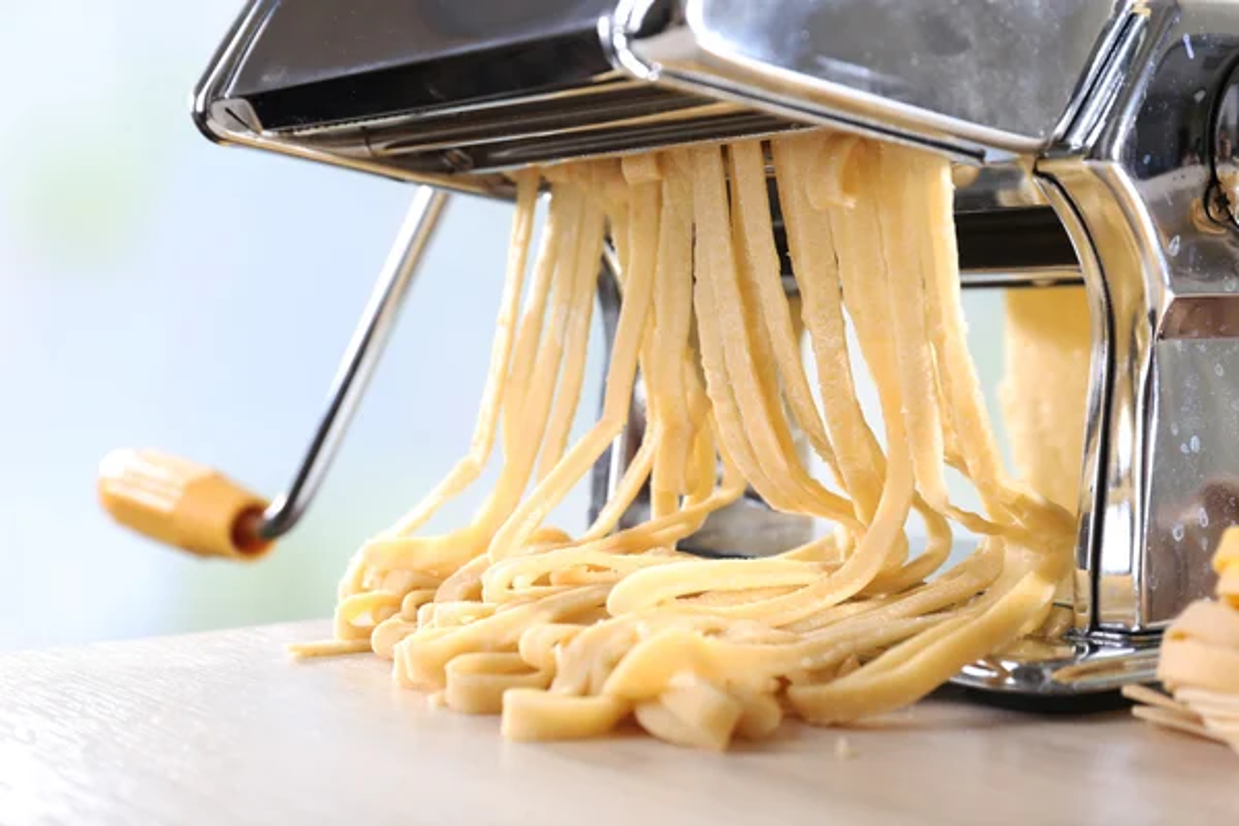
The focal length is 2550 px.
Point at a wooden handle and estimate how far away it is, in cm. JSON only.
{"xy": [182, 504], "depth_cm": 79.8}
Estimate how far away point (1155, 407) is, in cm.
69.9
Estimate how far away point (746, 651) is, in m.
0.660
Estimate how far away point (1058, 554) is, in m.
0.719
